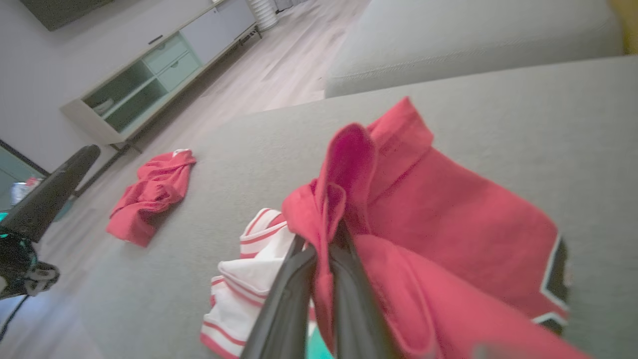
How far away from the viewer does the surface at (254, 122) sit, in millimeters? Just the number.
498
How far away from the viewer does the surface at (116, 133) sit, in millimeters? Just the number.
1711
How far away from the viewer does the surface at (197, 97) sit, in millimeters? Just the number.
2231
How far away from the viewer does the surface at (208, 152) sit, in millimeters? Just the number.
492
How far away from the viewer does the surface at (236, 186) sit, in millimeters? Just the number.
361
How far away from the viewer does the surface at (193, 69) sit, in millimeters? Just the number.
2163
